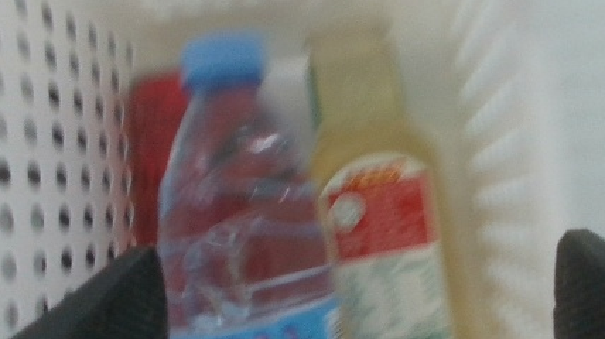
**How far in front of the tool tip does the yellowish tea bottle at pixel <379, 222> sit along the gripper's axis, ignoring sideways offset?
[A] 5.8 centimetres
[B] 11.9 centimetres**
[B] 11.9 centimetres

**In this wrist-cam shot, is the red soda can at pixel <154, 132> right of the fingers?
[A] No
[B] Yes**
[A] No

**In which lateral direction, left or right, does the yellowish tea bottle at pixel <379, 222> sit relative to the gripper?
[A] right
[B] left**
[A] right

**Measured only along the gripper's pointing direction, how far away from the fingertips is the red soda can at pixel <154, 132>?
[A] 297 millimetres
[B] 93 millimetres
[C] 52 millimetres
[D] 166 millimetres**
[D] 166 millimetres

